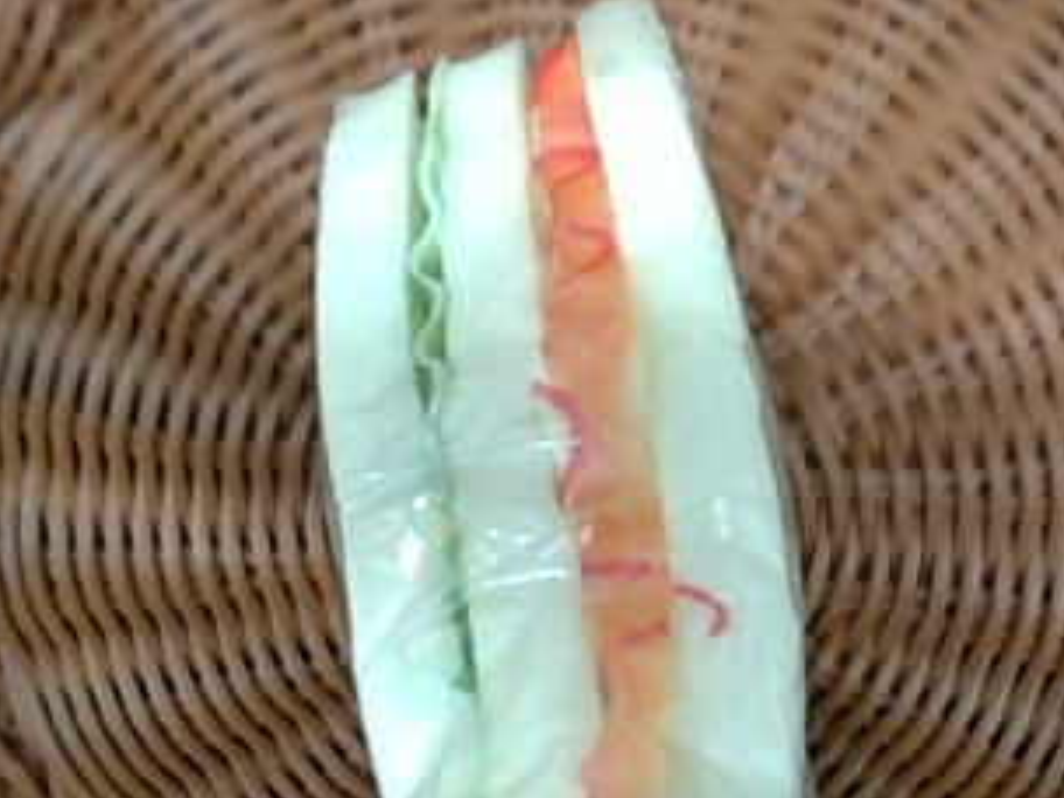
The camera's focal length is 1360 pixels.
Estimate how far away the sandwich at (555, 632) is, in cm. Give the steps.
True span: about 4.7 cm
Opposite edges: (355, 655), (801, 605)
Span in the image = sqrt((801 - 355)^2 + (655 - 605)^2) = 449 px
Depth = focal length * true span / span in the image = 1360 * 4.7 / 449 = 14.2 cm
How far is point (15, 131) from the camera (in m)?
0.211
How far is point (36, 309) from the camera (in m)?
0.215
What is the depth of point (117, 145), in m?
0.210
